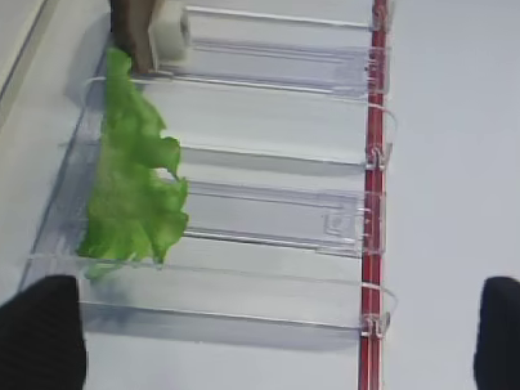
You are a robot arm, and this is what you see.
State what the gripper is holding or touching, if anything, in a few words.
Nothing; its jaws are open.
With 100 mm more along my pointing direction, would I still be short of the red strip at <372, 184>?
yep
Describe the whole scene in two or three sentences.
A piece of leafy green lettuce lies on the left side of a clear plastic rack with several crossbars. A thin red strip runs along the rack's right side, and the surface around it is pale. Two dark gripper fingers show at the lower left and right edges, and a brown and white object is at the top.
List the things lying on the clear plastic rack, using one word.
Lettuce
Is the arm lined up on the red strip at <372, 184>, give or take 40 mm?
nope
